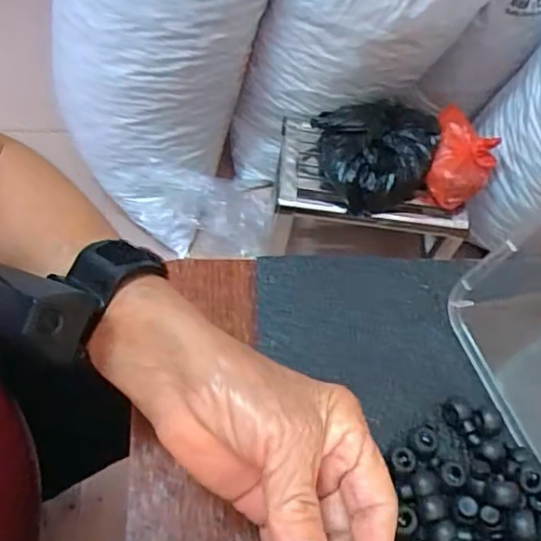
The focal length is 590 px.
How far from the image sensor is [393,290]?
41.4 centimetres

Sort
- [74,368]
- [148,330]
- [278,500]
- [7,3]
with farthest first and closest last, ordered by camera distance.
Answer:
[7,3] > [74,368] > [148,330] > [278,500]

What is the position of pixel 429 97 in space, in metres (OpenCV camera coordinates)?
(0.287, -0.312, 1.073)

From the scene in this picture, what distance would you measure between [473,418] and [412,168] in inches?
23.13

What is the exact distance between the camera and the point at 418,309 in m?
0.41

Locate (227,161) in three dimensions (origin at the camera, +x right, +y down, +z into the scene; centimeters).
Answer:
(-8.3, -21.1, 114.4)

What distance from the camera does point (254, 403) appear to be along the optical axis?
0.25 metres

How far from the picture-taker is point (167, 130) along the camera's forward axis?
90.4cm

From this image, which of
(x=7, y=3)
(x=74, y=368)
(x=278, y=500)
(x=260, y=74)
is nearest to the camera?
(x=278, y=500)

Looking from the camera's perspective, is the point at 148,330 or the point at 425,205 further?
the point at 425,205

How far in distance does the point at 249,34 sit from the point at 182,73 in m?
0.12

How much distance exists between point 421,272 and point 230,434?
0.23 meters

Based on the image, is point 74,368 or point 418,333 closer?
point 418,333

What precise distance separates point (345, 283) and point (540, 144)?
0.57m

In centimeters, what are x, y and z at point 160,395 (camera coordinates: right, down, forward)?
(-4.9, 5.6, 26.5)

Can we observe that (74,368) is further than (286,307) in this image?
Yes

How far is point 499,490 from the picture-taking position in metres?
0.32

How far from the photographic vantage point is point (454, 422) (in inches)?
14.41

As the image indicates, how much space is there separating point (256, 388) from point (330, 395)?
36 mm

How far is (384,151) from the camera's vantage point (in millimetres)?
827

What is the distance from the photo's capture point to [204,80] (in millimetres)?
870

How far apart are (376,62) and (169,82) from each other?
30.3 centimetres

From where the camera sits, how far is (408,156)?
87.7cm
